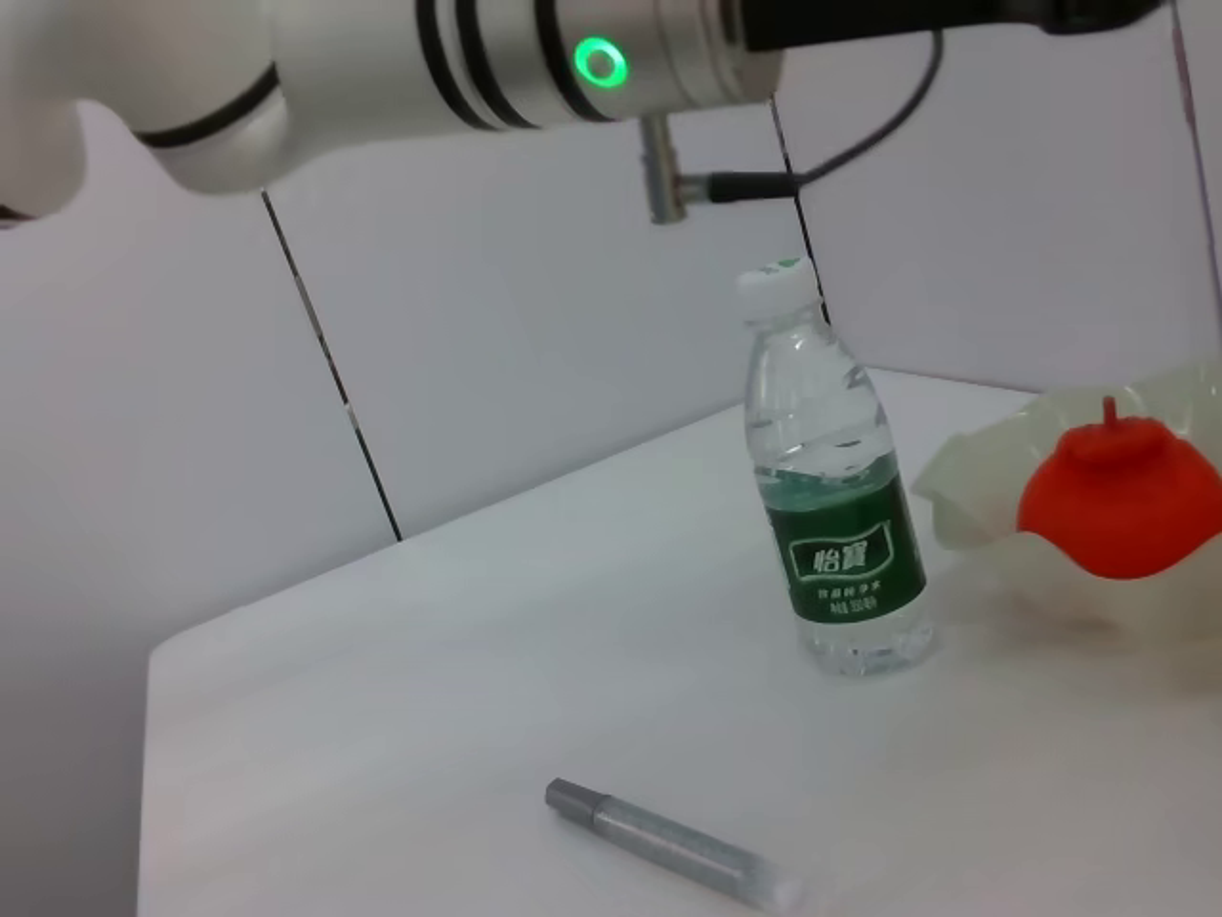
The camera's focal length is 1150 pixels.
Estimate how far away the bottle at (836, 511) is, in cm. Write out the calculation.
Actual size ≈ 18.0 cm
Edge pixels: (778, 264), (875, 673)
Size in pixels = √((875 − 778)² + (673 − 264)²) = 420 px
Depth = focal length × actual size / size in pixels = 1150 × 18.0 / 420 = 49.3 cm
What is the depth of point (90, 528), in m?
0.83
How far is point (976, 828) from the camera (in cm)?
39.0
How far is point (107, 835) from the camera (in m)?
0.87
